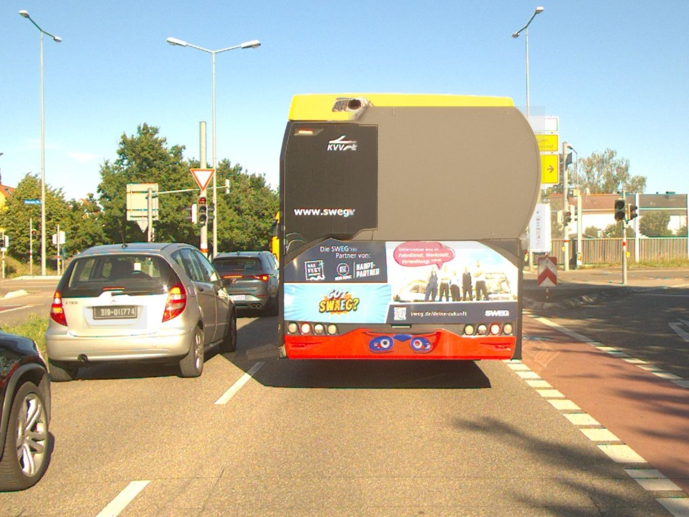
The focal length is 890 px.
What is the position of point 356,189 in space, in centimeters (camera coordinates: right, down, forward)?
(13, -67, 909)

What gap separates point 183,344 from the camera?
34.3ft

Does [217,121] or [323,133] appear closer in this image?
[323,133]

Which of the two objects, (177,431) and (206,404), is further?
(206,404)

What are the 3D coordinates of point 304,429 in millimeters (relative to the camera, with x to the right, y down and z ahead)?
(-336, 1383, 7595)

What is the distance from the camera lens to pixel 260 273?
19.5 metres

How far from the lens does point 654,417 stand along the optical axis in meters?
7.96

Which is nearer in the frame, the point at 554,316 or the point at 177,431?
the point at 177,431

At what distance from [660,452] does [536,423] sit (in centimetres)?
138

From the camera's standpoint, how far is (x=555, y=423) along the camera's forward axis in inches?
306

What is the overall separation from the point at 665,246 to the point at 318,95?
59.6 m

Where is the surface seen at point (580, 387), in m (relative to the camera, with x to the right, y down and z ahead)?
(2.61, 1.36, 9.67)

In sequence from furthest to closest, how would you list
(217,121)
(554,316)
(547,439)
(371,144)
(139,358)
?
(217,121) → (554,316) → (139,358) → (371,144) → (547,439)

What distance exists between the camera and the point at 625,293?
27.5m

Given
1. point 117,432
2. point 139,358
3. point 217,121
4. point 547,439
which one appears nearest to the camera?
point 547,439

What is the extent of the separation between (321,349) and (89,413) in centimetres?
230

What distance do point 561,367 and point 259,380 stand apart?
3.92 m

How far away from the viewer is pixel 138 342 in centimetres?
1037

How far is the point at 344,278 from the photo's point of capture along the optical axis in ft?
29.7

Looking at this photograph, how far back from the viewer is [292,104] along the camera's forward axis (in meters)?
9.05

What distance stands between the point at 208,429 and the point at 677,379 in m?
5.77

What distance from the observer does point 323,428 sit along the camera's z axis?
25.2 ft

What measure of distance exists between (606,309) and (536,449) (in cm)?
1571
